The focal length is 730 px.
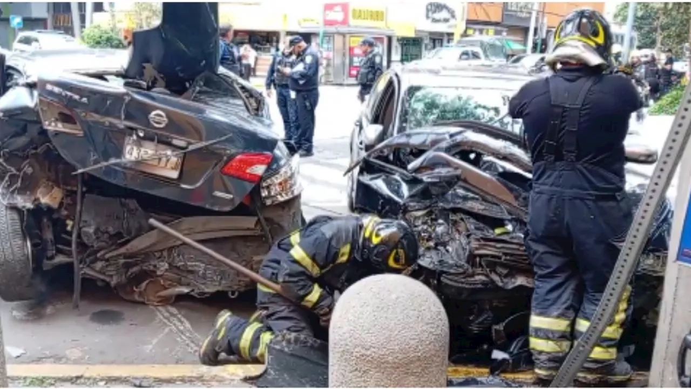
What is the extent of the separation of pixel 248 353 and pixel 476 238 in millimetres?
1291

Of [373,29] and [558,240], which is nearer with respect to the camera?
[558,240]

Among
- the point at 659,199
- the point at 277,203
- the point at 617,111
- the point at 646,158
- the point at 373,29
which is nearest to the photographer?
the point at 659,199

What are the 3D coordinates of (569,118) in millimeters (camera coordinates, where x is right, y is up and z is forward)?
(972, 330, 3186)

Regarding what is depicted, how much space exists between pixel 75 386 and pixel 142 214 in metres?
1.25

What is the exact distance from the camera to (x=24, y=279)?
14.0 feet

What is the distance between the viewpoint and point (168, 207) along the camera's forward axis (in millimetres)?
4508

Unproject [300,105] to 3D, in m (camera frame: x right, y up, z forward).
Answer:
(-0.60, 1.20, 9.83)

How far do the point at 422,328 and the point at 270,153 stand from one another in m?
2.22

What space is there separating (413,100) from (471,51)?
54.4 ft

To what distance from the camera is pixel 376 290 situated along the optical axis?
232cm

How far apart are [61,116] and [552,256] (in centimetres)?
272

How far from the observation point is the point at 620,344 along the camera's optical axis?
374 cm

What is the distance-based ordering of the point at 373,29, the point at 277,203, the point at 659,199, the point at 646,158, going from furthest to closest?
the point at 373,29
the point at 277,203
the point at 646,158
the point at 659,199

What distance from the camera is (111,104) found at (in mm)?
4090

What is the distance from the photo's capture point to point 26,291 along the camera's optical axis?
14.3 feet

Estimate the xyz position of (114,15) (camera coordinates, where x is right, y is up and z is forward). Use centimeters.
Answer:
(-783, 607, 2488)

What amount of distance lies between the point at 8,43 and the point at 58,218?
3153cm

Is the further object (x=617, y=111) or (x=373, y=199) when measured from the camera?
(x=373, y=199)

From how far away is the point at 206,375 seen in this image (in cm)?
352

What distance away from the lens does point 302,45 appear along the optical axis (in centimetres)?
989

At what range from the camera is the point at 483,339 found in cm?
380

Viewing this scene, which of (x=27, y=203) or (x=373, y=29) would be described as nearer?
(x=27, y=203)
